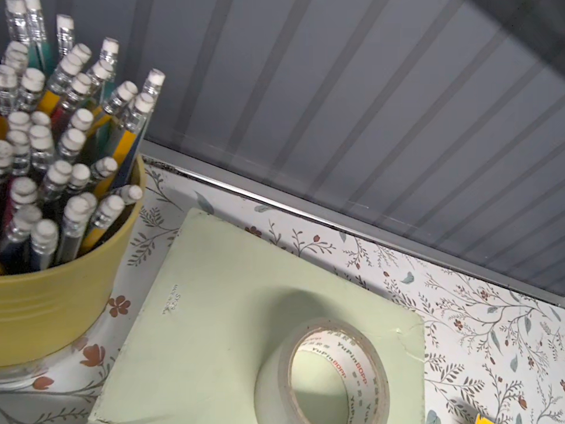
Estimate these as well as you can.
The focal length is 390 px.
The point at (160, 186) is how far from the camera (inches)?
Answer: 16.5 in
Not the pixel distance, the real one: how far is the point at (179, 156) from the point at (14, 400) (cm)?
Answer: 26.1 cm
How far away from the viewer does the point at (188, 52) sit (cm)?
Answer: 38.7 cm
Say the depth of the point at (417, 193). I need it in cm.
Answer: 50.6 cm
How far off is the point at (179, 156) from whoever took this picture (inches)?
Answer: 18.5 in
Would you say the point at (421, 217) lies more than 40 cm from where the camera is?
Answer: yes
